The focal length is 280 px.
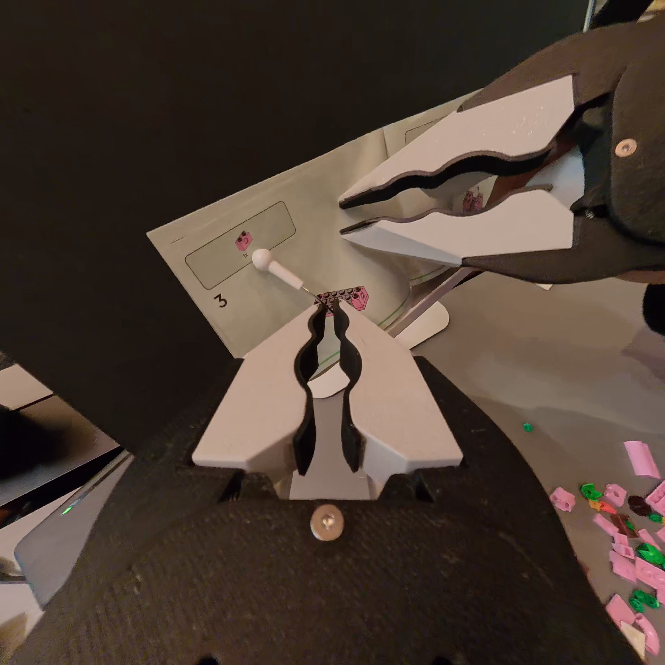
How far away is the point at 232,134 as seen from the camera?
11.2 cm

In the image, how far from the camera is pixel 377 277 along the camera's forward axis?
17.9 cm

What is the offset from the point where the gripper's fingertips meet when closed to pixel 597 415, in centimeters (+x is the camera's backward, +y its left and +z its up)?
(-15.0, -28.8, -10.5)

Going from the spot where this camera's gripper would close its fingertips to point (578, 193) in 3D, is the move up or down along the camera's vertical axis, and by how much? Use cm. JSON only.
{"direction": "up", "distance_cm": 4.5}

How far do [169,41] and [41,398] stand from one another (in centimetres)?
37.5

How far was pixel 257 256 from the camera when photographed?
0.13m

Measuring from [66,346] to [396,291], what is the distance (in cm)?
17.1

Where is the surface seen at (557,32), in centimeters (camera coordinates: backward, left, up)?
(-21.2, -17.1, 22.7)

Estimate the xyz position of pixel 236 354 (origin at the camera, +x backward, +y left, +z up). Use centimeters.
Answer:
(-14.4, 5.0, -1.1)

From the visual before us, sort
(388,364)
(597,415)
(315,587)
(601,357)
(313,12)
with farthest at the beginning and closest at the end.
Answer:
(601,357) → (597,415) → (313,12) → (388,364) → (315,587)

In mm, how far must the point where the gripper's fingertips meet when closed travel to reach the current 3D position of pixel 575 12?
305

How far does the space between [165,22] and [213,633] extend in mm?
156

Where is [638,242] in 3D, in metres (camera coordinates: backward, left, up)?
(-0.105, -0.116, 0.034)

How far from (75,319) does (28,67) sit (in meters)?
0.07

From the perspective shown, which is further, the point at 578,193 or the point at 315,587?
the point at 578,193

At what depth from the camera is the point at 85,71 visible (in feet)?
0.28

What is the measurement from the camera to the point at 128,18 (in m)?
0.09

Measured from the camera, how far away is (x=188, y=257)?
0.387ft

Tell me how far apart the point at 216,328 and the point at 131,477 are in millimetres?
82

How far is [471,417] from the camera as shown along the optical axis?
0.246 feet

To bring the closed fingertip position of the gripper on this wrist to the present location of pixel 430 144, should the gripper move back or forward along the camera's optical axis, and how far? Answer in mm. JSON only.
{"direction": "back", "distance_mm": 28}

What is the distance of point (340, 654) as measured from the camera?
3.7 centimetres

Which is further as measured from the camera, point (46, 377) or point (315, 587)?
point (46, 377)

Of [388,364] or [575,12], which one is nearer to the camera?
[388,364]

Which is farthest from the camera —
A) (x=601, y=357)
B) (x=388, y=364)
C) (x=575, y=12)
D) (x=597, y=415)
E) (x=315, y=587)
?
(x=601, y=357)

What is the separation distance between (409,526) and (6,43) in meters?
0.15

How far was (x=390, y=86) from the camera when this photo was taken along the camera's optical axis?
145 millimetres
